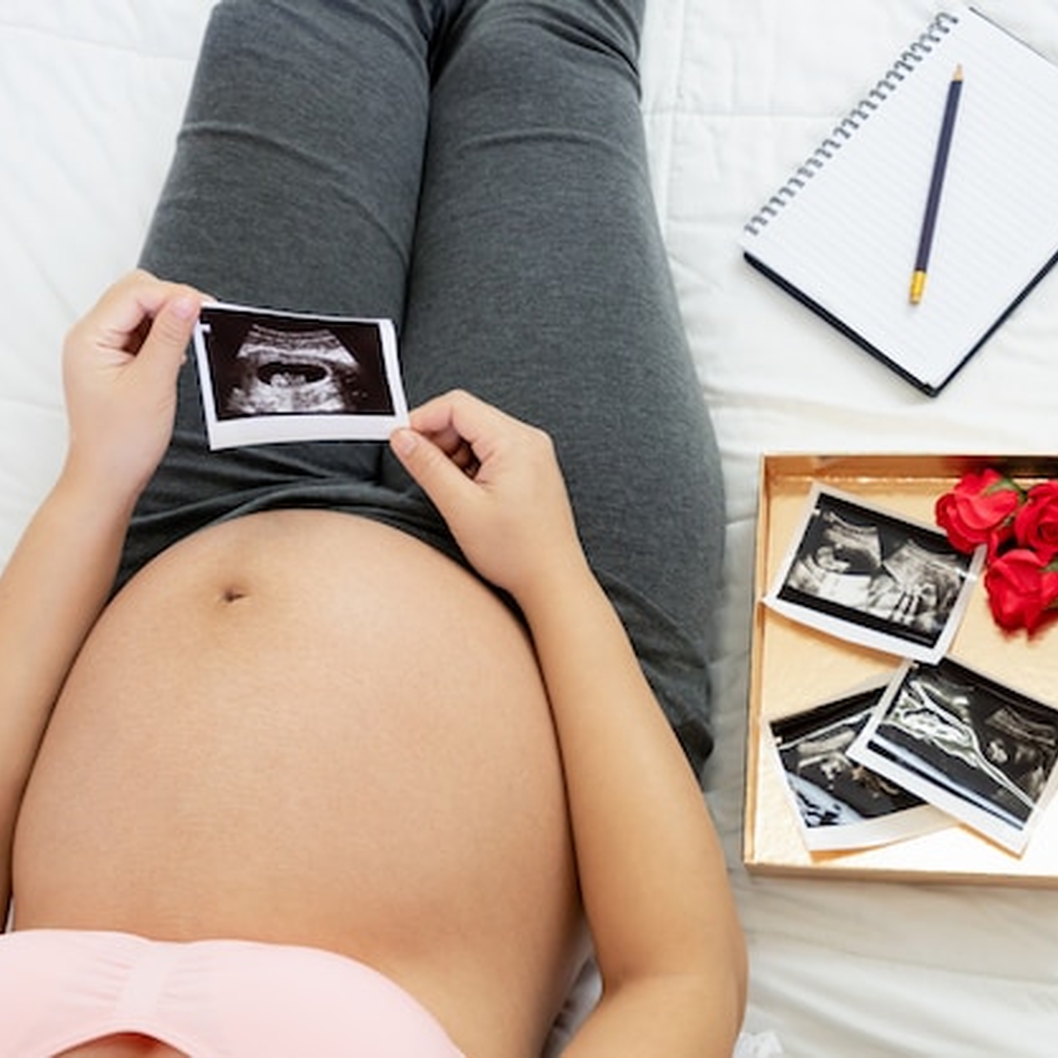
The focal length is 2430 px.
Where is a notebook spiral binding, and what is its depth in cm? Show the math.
Pixel: (854, 120)
Edges: (750, 234), (952, 16)
Size in the image = √((952 − 750)² + (234 − 16)²) = 297 px
True size ≈ 19.8 cm
Depth = focal length × true size / size in the image = 2430 × 19.8 / 297 = 162.0 cm
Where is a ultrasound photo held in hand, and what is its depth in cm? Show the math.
Pixel: (297, 378)
Edges: (198, 368), (401, 388)
Size in the image = √((401 − 198)² + (388 − 368)²) = 204 px
True size ≈ 11.3 cm
Depth = focal length × true size / size in the image = 2430 × 11.3 / 204 = 134.6 cm
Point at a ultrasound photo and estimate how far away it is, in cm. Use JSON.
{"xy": [970, 747], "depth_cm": 140.2}
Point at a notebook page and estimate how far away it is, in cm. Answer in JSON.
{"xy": [980, 211], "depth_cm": 157.0}
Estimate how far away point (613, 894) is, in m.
1.270
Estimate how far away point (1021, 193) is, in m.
1.567
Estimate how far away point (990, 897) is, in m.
1.392
